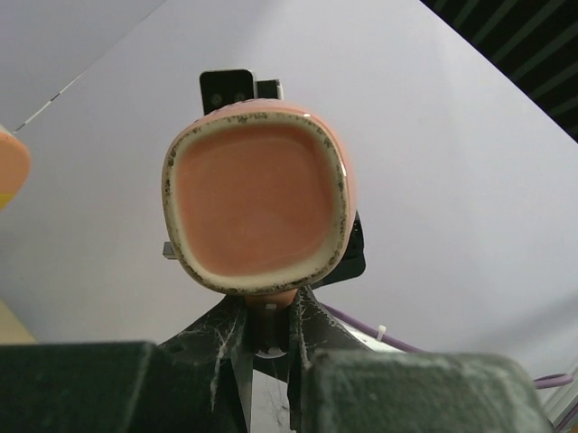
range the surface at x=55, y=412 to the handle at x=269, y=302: 78 millimetres
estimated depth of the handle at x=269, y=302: 105 millimetres
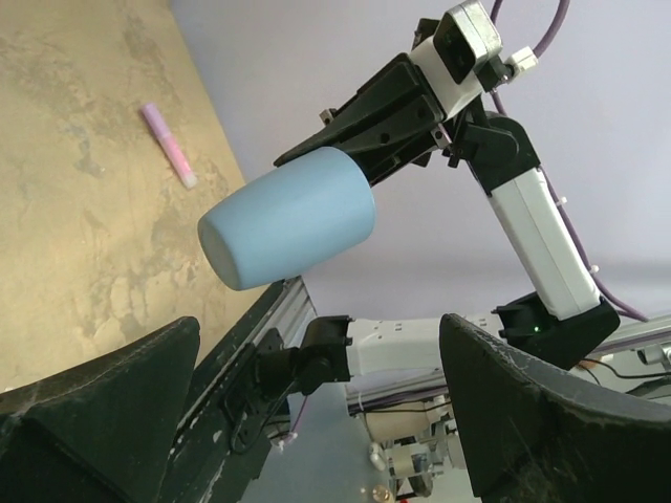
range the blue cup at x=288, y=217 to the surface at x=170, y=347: 146 millimetres
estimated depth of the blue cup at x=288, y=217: 257 millimetres
